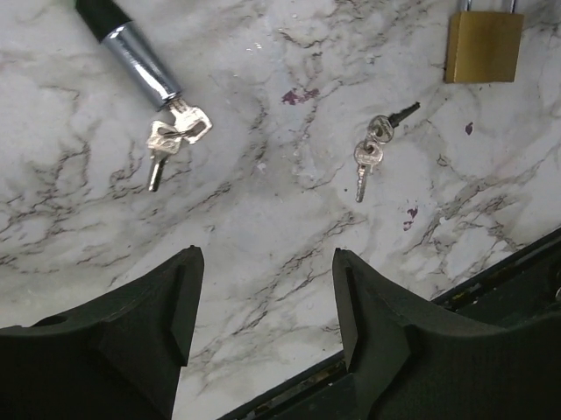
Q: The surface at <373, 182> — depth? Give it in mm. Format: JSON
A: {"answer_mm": 254}
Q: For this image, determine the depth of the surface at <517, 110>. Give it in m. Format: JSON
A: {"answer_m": 0.281}
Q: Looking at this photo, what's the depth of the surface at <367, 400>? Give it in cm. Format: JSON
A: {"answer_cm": 9.7}
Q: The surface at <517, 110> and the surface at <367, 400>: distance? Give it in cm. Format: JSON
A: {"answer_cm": 28.6}
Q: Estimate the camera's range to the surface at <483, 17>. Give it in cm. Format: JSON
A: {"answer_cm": 22.7}
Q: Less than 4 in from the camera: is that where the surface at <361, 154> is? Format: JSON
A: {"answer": false}
